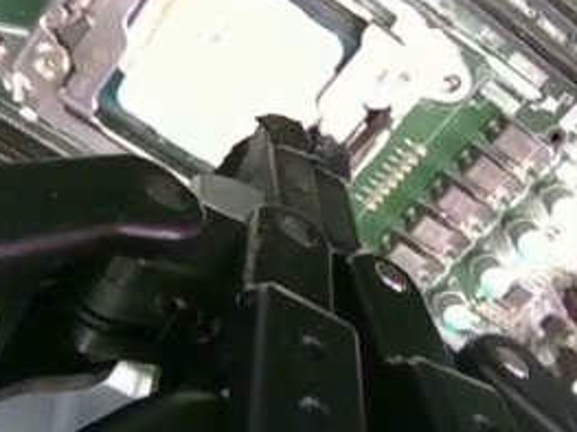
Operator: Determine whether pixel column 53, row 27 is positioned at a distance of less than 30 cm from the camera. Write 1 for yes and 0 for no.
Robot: 1
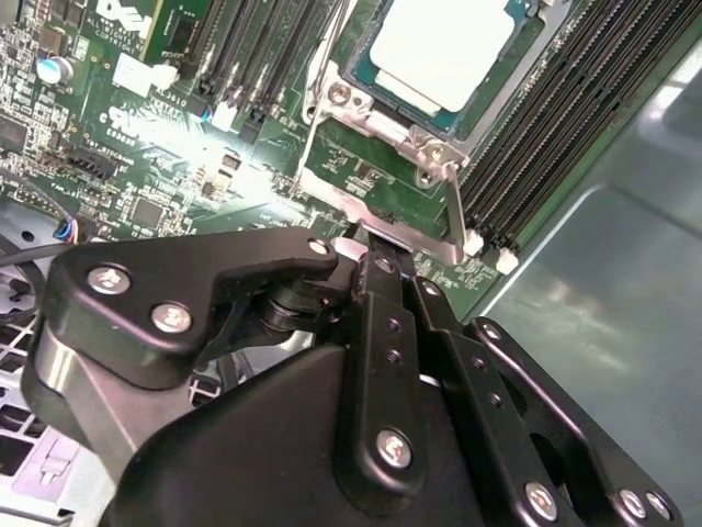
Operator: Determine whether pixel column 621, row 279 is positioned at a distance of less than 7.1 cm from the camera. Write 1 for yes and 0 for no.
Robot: 0
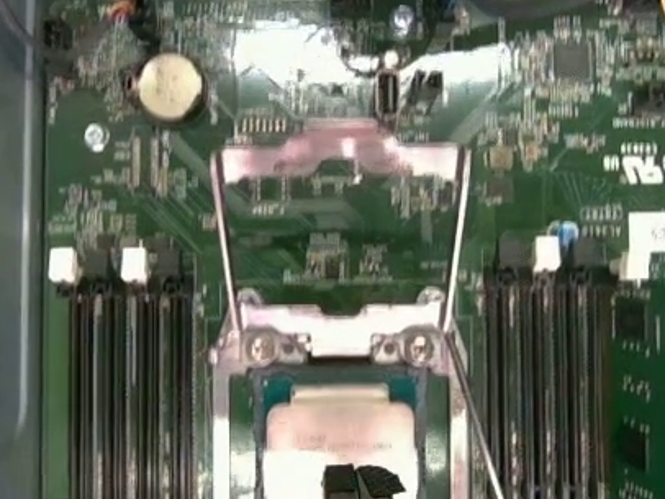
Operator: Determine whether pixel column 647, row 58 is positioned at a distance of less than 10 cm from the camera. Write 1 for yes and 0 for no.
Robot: 0
